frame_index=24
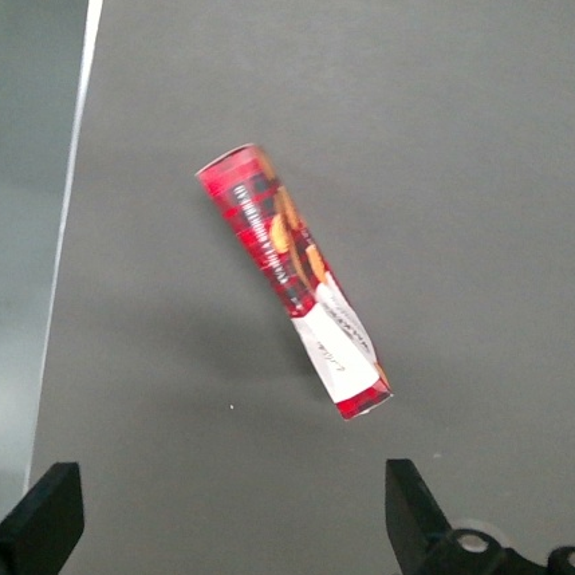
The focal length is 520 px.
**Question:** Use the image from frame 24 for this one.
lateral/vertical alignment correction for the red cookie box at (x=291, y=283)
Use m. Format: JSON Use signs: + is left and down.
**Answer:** {"left_m": -0.030, "down_m": -0.030}

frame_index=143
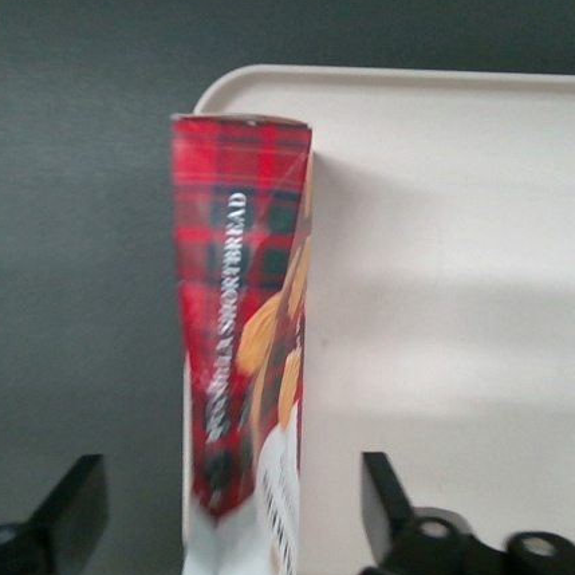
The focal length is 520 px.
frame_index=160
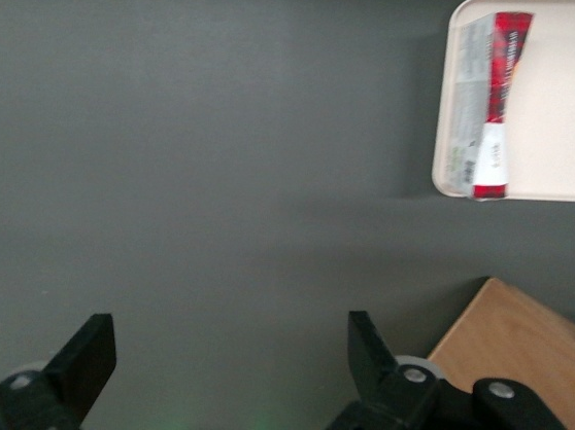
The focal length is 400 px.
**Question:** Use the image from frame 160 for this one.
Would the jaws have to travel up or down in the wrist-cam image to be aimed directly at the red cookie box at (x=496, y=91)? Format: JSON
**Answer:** {"estimate": "up"}

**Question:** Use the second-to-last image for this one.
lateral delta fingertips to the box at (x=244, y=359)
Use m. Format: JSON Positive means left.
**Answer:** {"left_m": -0.005}

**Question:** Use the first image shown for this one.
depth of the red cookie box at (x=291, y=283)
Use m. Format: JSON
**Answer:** {"estimate_m": 0.361}

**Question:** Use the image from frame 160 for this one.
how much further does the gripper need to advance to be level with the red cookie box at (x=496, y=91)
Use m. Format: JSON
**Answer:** {"estimate_m": 0.296}

